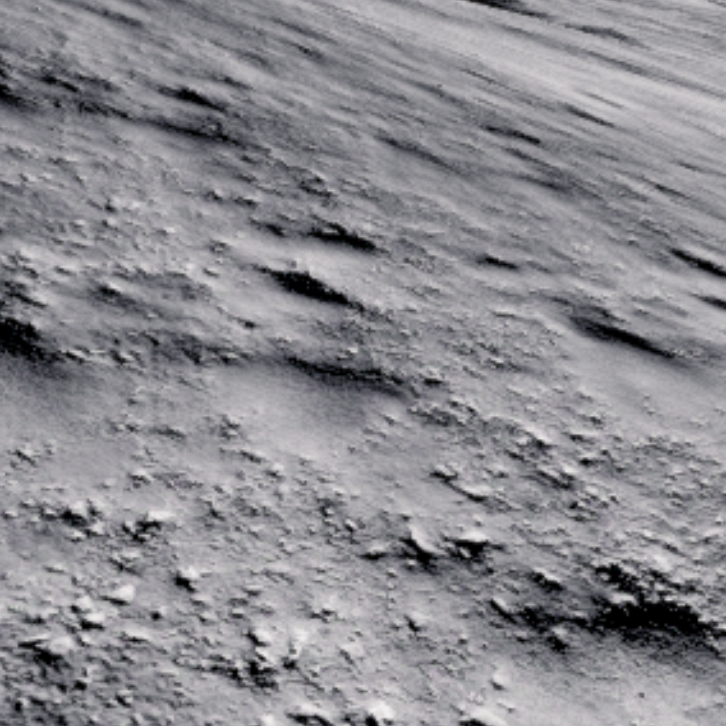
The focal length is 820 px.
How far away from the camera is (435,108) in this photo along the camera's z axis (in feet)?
37.9

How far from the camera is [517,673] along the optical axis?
3077 millimetres

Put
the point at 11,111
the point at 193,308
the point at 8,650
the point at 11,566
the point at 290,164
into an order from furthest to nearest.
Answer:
the point at 290,164
the point at 11,111
the point at 193,308
the point at 11,566
the point at 8,650

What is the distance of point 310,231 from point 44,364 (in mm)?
2771

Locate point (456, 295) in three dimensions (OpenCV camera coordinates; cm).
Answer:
(73, -52, 617)

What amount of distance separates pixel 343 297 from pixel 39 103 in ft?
12.1

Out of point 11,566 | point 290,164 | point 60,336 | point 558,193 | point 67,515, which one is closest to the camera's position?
point 11,566

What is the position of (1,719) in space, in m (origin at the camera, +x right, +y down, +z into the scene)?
(-1.00, 1.02, 2.70)

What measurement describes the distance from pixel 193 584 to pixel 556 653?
1.40 m

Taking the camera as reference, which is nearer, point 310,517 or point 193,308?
point 310,517

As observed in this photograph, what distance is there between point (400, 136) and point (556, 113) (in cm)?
519

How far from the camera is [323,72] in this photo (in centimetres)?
1159

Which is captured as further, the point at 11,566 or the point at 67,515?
the point at 67,515

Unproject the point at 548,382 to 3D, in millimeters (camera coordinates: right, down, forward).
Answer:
(1219, 119, 5199)

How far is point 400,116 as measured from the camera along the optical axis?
10613 millimetres

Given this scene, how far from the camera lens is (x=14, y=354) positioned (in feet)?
14.4

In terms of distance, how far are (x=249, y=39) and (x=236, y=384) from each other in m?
8.98

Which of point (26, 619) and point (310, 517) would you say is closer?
point (26, 619)

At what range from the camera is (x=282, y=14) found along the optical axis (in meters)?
14.7

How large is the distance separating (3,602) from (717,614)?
280 cm

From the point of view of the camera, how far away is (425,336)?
5446 millimetres

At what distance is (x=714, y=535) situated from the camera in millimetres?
4026

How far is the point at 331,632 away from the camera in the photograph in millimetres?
3136
